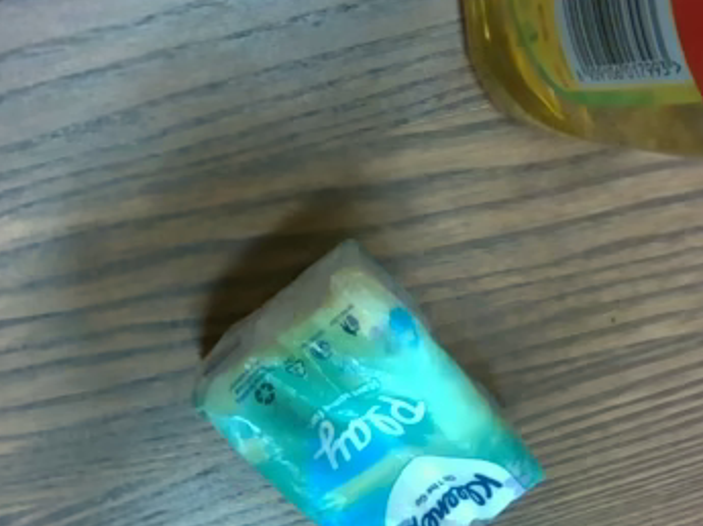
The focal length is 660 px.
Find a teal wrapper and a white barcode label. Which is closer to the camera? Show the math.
Teal wrapper: at (339, 398), depth ≈ 14.3 cm
White barcode label: at (614, 13), depth ≈ 9.3 cm
Compare the depths: 9.3 < 14.3
Closer: white barcode label
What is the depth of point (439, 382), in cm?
14.5
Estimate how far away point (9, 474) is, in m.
0.17
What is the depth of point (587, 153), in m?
0.17
